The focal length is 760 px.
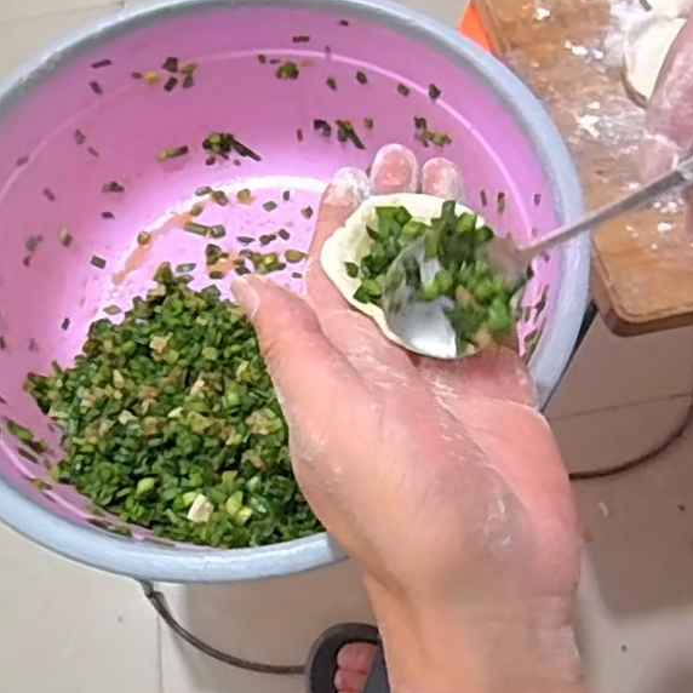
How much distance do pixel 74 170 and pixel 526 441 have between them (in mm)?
296

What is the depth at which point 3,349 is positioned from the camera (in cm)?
36.8

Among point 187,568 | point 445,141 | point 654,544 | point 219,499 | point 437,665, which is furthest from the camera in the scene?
point 654,544

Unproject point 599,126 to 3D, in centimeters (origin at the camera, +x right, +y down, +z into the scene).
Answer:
(14.8, -12.9, 44.2)

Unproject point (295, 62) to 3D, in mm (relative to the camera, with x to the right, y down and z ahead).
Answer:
(-29, -158, 413)

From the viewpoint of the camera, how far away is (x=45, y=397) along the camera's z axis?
0.380m

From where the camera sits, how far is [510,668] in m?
0.207

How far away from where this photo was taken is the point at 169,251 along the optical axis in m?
0.442

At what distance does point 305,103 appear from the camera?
0.433 metres

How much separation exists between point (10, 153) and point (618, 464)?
0.685 m

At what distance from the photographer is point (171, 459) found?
0.332 m

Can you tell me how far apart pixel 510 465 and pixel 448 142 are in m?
0.218

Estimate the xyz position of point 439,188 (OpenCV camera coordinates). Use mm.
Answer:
(34, -58, 277)

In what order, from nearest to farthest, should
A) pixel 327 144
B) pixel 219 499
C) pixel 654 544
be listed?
pixel 219 499
pixel 327 144
pixel 654 544

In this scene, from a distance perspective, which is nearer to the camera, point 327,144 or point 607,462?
point 327,144

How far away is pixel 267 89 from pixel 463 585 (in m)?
0.318

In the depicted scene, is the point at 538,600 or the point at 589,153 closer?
the point at 538,600

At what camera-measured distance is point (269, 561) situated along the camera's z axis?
0.265 m

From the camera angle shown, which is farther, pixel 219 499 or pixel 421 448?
pixel 219 499

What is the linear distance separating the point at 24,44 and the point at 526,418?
1235mm

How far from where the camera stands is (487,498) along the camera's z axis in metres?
0.209

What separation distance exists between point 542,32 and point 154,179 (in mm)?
262

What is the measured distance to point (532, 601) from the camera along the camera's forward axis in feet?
0.704
